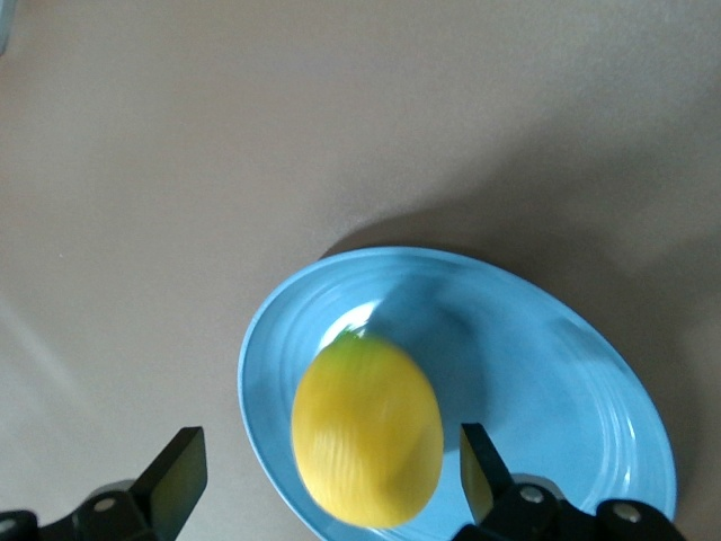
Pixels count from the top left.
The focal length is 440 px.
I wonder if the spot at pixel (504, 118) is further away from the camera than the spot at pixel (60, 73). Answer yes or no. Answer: No.
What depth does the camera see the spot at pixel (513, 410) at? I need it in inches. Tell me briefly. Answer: About 7.6 in from the camera.
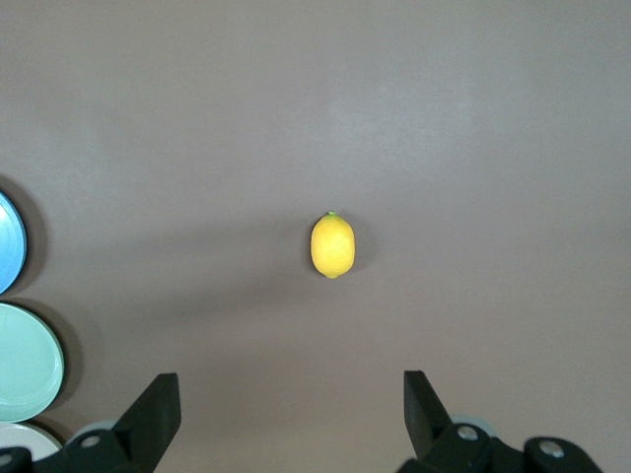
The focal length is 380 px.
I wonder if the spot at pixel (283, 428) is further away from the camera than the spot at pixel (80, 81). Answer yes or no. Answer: Yes.
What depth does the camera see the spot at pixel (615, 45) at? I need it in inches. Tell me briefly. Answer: About 20.1 in from the camera.
